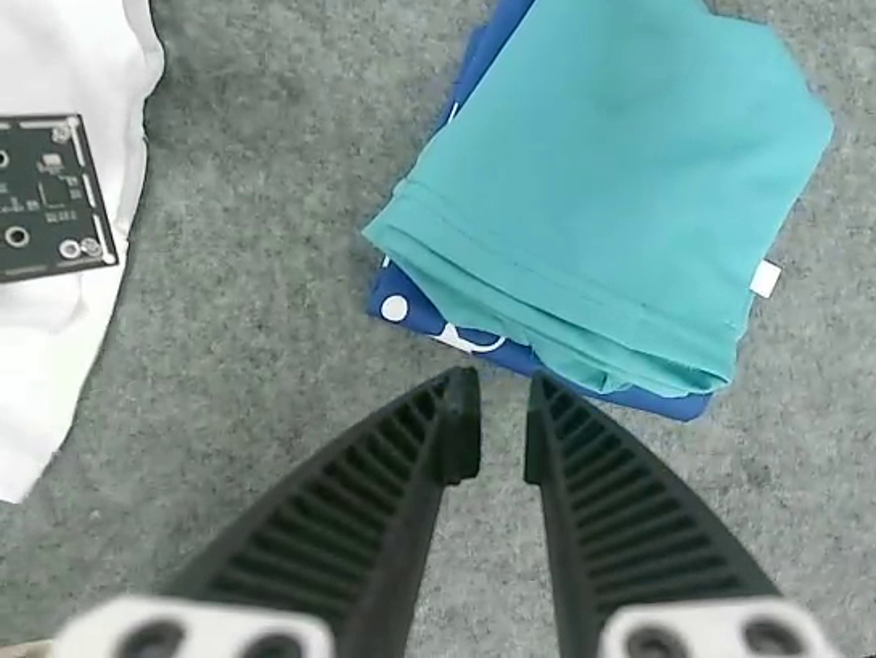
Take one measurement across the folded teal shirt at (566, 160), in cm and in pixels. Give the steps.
True span ≈ 14.2 cm
Edges: (446, 106), (767, 250)
Span in the image = √((767 - 446)² + (250 - 106)²) = 352 px
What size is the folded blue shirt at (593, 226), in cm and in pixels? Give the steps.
True span ≈ 15.2 cm
Edges: (525, 343), (718, 16)
Span in the image = √((718 - 525)² + (343 - 16)²) = 380 px
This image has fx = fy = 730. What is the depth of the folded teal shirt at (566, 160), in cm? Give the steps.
Distance = focal length · true span / span in the image = 730 · 14.2 / 352 = 29.4 cm
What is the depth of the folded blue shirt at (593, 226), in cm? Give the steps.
Distance = focal length · true span / span in the image = 730 · 15.2 / 380 = 29.2 cm
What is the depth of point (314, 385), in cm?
28.6
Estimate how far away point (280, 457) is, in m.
0.282
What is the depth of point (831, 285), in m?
0.359
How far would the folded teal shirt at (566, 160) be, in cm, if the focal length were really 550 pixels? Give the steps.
Distance = focal length · true span / span in the image = 550 · 14.2 / 352 = 22.2 cm
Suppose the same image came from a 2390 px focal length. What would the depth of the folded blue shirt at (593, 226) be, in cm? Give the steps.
Distance = focal length · true span / span in the image = 2390 · 15.2 / 380 = 95.6 cm
